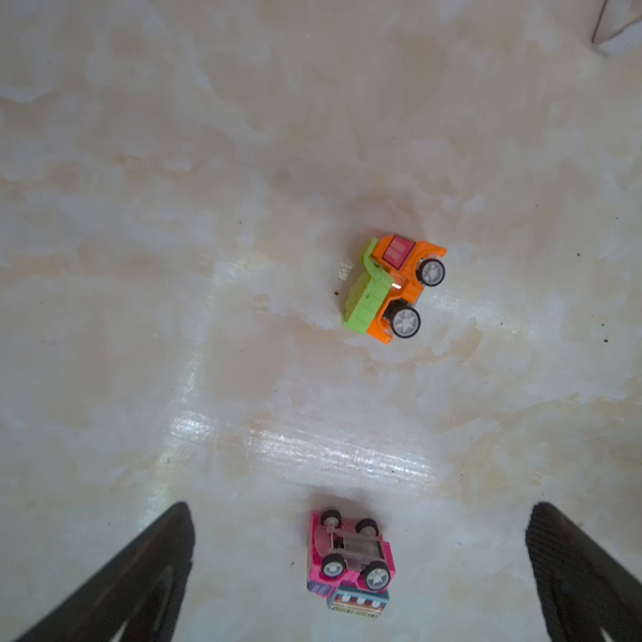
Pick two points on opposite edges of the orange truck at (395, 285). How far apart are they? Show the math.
True size ≈ 4.2 cm
Opposite edges: (378, 339), (410, 240)
Apparent size = √((410 - 378)² + (339 - 240)²) = 104 px
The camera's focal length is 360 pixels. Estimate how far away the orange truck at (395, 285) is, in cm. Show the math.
Depth = focal length · true size / apparent size = 360 · 4.2 / 104 = 14.5 cm
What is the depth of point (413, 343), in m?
0.19
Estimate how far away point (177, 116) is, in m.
0.15
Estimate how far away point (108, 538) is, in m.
0.18
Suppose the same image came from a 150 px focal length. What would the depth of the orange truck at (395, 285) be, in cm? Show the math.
Depth = focal length · true size / apparent size = 150 · 4.2 / 104 = 6.1 cm
